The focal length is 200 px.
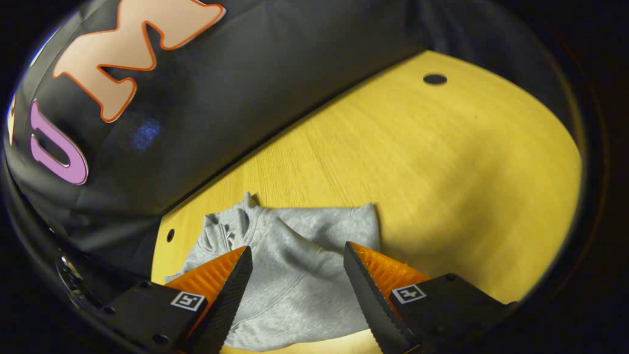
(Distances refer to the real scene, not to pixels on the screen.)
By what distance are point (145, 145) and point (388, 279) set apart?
47.6 cm

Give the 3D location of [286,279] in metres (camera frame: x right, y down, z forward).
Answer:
(-0.032, 0.155, 0.224)

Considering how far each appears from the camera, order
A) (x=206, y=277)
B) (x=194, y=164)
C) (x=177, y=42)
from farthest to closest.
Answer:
(x=194, y=164)
(x=177, y=42)
(x=206, y=277)

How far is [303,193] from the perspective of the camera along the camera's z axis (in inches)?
13.18

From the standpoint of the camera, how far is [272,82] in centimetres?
30.9

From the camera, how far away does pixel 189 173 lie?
0.408 meters

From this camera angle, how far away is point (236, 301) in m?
0.086

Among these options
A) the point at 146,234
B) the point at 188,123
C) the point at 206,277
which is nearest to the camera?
the point at 206,277

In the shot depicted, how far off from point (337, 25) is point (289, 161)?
0.331m

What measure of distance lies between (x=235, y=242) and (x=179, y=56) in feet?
1.320

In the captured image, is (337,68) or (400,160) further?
(337,68)

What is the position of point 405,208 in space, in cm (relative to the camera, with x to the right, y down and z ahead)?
(12.0, 4.8, 23.4)

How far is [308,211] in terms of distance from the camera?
284 mm

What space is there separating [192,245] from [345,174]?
1.359 ft

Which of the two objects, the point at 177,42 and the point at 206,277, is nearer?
the point at 206,277

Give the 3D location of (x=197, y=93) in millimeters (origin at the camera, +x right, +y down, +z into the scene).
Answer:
(-210, -173, 278)

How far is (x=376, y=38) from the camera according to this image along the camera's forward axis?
0.941 ft

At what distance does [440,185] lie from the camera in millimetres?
223

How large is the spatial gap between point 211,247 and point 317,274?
241 millimetres

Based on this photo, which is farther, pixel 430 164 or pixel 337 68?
pixel 337 68

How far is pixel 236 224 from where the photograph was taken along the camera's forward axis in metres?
0.323

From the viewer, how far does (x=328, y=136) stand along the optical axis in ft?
1.274

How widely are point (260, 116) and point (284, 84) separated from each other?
3.53 inches
